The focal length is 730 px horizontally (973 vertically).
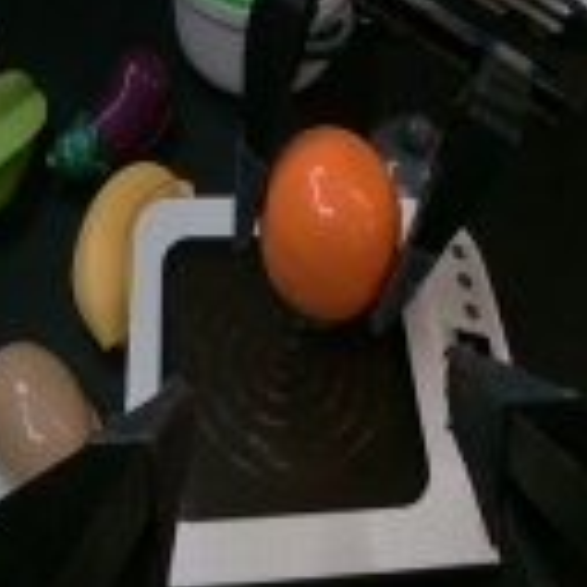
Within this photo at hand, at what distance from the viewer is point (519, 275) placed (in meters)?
0.368

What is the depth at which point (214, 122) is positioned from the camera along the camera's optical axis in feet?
1.326

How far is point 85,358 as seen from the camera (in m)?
0.329

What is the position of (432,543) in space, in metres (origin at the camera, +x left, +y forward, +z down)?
(-0.052, 0.270, 0.070)

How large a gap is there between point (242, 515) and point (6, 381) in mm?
98

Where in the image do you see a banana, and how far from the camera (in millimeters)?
(127, 247), 330 millimeters

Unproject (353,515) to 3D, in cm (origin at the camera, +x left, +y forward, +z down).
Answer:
(-2.3, 27.3, 6.3)

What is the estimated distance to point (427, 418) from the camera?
0.293 metres

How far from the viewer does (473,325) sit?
323 mm

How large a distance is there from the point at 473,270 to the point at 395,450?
90mm

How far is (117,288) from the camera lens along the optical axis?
0.323 m

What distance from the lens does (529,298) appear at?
1.188 ft

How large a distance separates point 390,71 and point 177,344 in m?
0.206

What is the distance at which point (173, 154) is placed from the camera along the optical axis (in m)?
0.390
